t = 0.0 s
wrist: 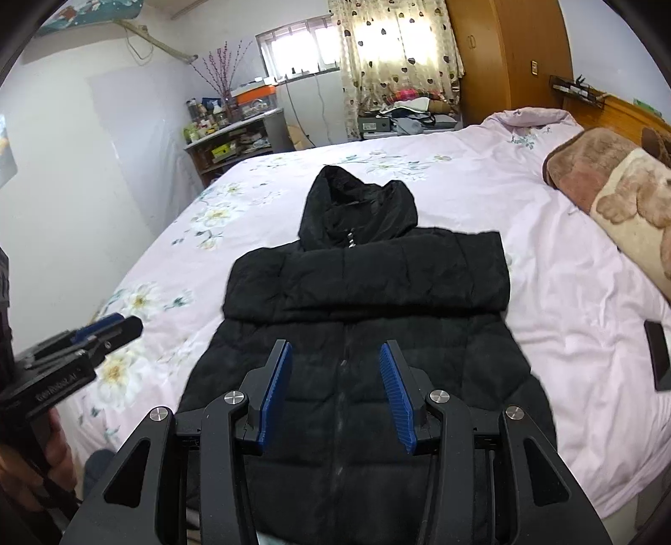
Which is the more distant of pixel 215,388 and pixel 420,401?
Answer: pixel 215,388
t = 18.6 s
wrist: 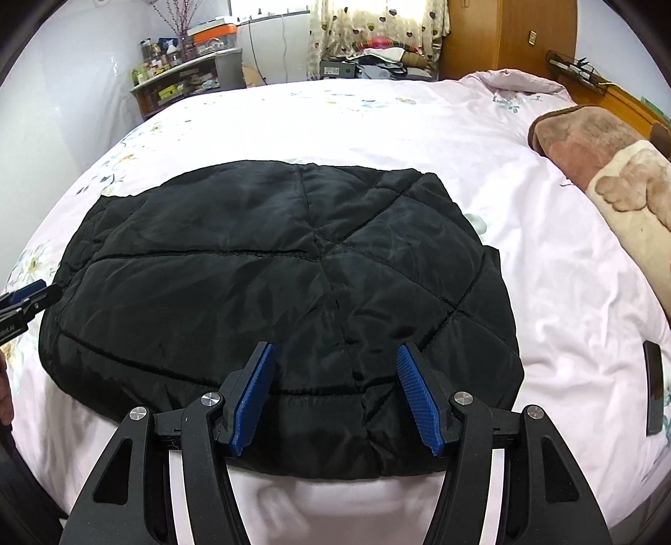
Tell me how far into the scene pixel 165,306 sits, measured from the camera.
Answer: 12.5 cm
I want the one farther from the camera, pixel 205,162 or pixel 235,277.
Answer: pixel 205,162
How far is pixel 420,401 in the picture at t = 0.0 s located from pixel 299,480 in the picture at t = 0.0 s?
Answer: 23.3 cm
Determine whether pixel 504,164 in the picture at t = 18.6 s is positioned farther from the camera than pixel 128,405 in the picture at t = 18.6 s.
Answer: yes
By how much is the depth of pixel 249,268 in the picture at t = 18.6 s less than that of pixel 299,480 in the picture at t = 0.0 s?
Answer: 6.7 cm
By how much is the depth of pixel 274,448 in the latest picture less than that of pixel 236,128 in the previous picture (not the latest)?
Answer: 151.8 cm
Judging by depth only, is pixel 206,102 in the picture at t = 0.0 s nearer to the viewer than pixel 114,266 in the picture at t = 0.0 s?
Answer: no
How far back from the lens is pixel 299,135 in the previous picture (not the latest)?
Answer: 182.8 cm
